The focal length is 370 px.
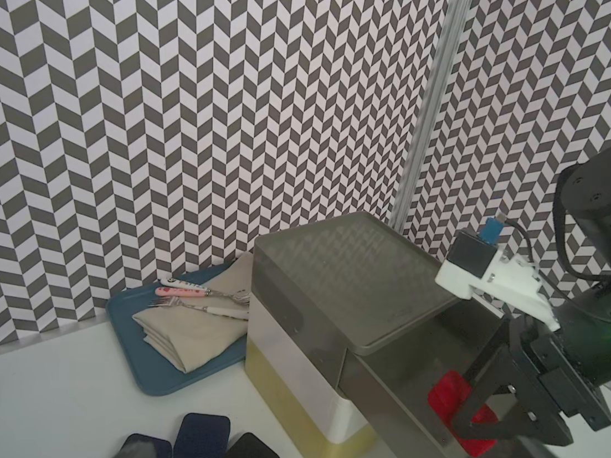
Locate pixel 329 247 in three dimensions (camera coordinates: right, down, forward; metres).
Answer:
(0.033, 0.023, 0.472)

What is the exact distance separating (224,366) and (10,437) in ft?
0.843

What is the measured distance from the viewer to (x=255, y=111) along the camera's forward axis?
0.607 meters

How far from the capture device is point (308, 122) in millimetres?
681

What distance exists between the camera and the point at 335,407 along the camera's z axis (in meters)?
0.383

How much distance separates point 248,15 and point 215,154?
0.195 m

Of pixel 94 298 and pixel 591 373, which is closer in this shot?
pixel 591 373

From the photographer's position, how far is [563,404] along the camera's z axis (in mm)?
244

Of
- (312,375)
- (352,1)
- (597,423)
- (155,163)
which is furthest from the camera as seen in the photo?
(352,1)

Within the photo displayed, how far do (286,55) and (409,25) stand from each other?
0.285 m

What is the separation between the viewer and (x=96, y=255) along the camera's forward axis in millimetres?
562

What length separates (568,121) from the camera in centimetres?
66.5

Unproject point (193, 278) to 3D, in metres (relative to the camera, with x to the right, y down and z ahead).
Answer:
(-0.199, 0.086, 0.667)

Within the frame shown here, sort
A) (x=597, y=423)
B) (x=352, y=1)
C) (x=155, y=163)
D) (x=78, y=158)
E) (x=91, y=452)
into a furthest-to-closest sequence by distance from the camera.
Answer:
(x=352, y=1) → (x=155, y=163) → (x=78, y=158) → (x=91, y=452) → (x=597, y=423)

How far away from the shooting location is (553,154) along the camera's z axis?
2.267ft

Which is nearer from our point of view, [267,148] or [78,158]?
[78,158]

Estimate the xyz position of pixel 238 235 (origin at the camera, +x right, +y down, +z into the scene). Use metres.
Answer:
(-0.124, 0.015, 0.705)

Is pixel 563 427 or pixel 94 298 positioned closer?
pixel 563 427

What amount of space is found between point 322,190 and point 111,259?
1.351 ft

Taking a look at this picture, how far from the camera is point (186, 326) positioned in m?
0.559

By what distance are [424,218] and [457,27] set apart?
397 mm

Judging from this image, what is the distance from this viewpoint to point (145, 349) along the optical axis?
1.810 ft

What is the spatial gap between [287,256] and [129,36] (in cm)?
31.5
